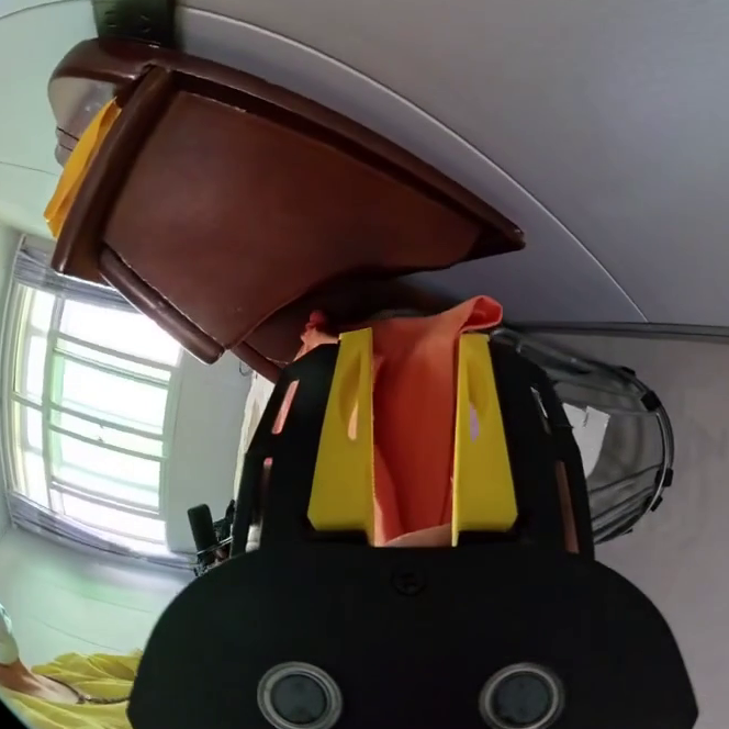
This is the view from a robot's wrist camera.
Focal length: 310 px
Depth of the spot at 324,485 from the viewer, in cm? Maybe 7.0 cm.
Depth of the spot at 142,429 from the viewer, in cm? The camera is 266.2 cm from the spot at 142,429.
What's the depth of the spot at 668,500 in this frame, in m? It's about 0.382 m away.
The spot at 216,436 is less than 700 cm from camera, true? Yes
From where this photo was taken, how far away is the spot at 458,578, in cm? Somewhere near 4.5 cm.
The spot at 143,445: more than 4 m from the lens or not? No
